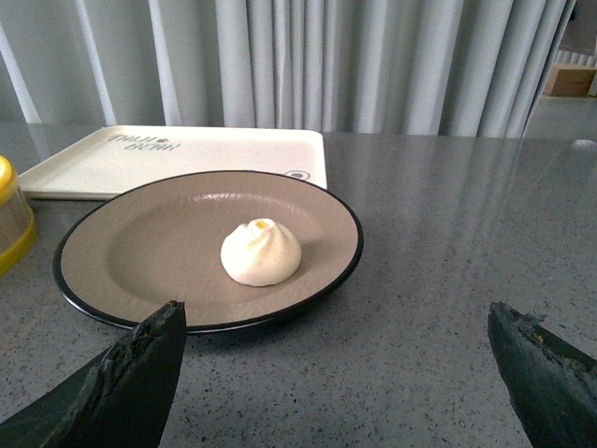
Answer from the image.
the point at column 103, row 33/the point at column 566, row 228 farther from lens: The point at column 103, row 33
line length the point at column 566, row 228 to the point at column 278, row 244: 33.3 cm
est. distance the point at column 103, row 33 to the point at column 174, row 122: 17.8 cm
